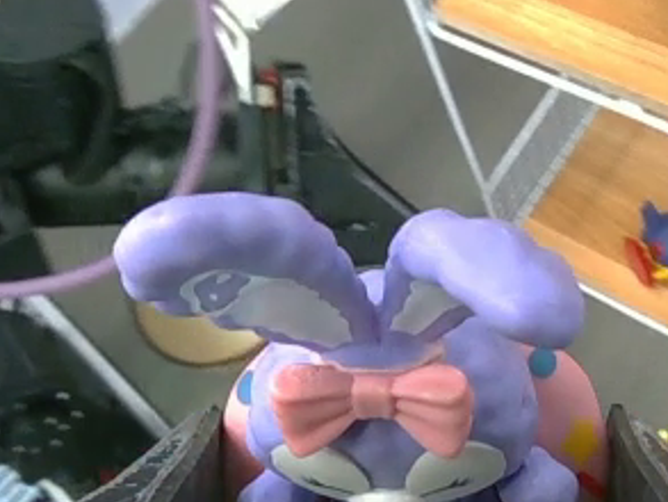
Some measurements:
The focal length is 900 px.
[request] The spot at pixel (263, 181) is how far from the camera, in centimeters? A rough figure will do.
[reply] 44 cm
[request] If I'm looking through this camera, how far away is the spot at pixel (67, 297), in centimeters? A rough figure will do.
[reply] 71 cm
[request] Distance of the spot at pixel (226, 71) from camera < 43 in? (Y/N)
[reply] Y
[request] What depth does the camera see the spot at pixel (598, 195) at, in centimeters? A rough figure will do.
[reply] 57 cm
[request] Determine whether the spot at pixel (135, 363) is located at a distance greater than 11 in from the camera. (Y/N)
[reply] Y
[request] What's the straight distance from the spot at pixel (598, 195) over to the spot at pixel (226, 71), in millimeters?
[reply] 262 mm
